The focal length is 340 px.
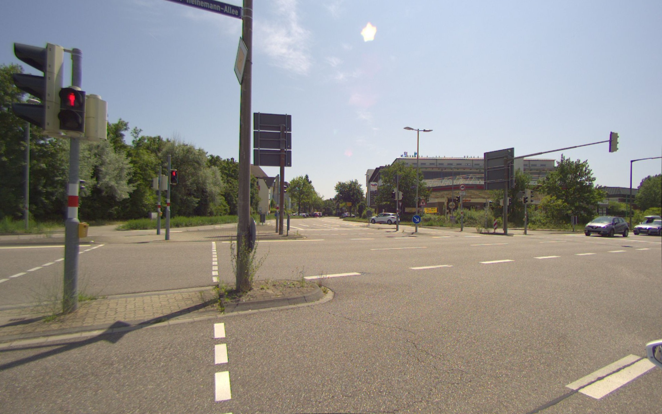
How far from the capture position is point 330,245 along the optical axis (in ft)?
43.1

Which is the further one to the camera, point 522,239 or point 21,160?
point 21,160

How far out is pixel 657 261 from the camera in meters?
11.3

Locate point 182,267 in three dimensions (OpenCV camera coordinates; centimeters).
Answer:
(-345, 128, 776)

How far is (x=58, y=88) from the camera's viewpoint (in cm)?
440

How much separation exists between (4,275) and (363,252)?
29.4 feet

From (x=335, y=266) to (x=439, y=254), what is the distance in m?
4.58

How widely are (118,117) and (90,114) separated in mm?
31393

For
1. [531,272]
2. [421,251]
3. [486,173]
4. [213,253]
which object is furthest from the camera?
[486,173]

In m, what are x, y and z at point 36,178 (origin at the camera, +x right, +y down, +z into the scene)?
(-20.44, -2.04, 23.38)

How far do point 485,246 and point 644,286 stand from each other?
697 cm

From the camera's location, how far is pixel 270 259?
9.25 meters

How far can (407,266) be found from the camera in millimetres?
8912

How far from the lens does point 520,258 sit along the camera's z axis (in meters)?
10.9

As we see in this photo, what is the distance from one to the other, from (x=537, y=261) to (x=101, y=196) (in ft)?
101

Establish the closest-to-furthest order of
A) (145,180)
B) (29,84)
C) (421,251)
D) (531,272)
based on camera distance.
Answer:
(29,84) → (531,272) → (421,251) → (145,180)

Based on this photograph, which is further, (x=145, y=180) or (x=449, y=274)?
(x=145, y=180)

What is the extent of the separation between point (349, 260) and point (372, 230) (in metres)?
13.5

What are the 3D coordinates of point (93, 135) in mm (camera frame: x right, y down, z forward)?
(-3398, -999, 4801)

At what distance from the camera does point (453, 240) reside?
54.5 ft

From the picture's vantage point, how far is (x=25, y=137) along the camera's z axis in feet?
61.5

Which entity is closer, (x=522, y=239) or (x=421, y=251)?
(x=421, y=251)

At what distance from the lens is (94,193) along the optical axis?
27.1m
